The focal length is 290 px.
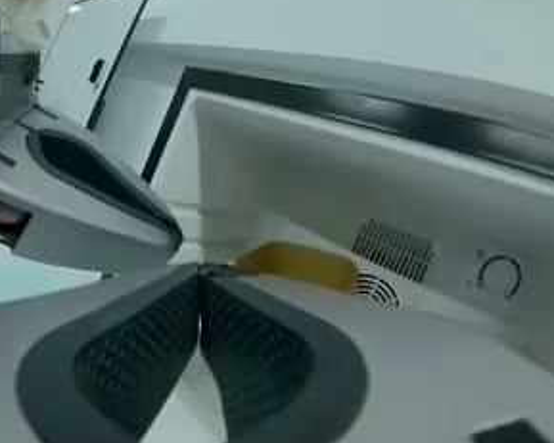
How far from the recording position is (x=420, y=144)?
0.492ft

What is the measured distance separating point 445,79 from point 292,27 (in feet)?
1.45

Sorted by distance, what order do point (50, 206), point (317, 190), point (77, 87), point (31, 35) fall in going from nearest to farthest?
point (50, 206)
point (317, 190)
point (77, 87)
point (31, 35)

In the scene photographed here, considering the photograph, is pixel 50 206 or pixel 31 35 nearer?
pixel 50 206

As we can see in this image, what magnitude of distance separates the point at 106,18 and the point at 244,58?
84.1 cm

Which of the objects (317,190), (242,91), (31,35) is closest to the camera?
(242,91)

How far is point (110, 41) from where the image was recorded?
942 millimetres

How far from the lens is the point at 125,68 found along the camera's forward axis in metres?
1.35

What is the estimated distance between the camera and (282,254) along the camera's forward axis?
38.1cm

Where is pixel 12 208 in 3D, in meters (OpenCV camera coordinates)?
(-0.091, 0.002, 0.077)

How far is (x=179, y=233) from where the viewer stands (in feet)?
0.49

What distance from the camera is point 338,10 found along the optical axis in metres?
0.66

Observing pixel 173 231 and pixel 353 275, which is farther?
pixel 353 275

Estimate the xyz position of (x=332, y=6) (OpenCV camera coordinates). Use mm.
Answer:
(188, -569, 666)

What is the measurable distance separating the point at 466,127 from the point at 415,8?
66.7 centimetres

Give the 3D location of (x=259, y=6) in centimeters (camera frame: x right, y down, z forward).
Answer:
(-2.3, -68.8, 77.5)

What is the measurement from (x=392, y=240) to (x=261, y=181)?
0.574 feet

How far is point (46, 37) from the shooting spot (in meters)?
1.82

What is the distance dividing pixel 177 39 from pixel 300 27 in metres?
0.57

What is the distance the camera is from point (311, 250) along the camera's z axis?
1.260 feet

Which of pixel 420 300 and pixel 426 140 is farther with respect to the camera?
pixel 420 300

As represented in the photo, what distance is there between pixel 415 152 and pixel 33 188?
0.583 feet

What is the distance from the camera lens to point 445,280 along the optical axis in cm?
32.3
